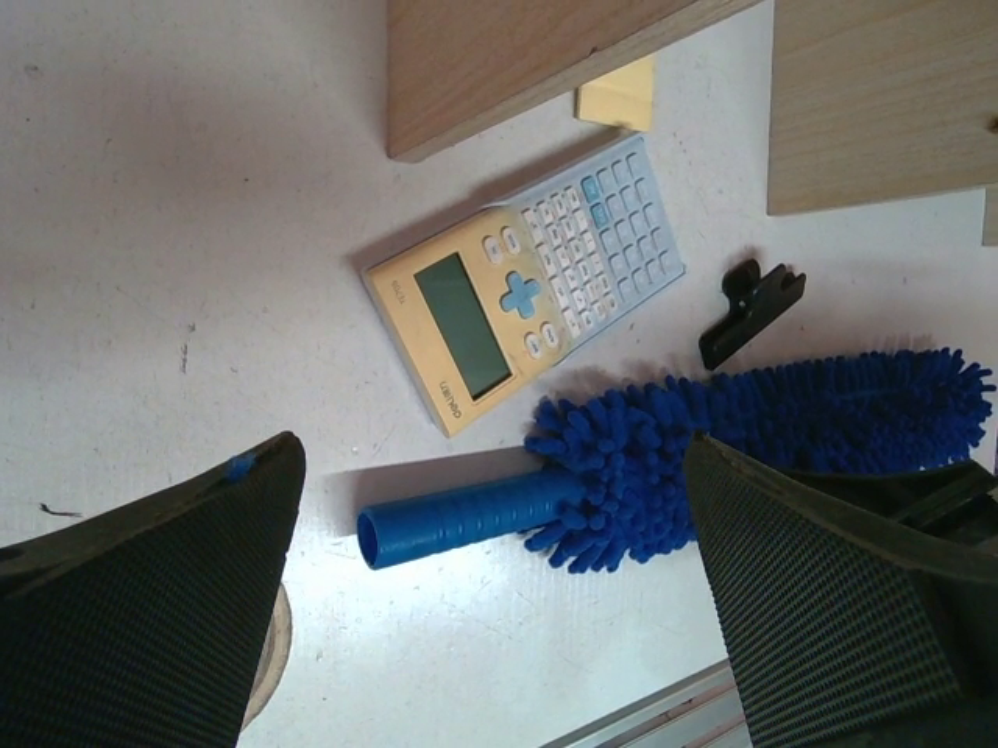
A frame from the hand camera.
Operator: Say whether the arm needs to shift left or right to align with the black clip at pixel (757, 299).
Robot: Right.
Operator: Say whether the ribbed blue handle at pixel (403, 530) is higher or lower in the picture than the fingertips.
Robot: Lower.
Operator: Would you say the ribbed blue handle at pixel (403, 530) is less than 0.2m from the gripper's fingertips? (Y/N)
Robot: Y.
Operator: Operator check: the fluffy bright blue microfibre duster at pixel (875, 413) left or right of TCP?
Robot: Right.
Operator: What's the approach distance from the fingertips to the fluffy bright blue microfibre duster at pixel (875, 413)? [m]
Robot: 0.157m.
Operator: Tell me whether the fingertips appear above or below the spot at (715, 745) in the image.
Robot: Above.
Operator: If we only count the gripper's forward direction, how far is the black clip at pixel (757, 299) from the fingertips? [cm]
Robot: 18.0cm.
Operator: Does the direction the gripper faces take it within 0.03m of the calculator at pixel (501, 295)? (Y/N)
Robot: N.
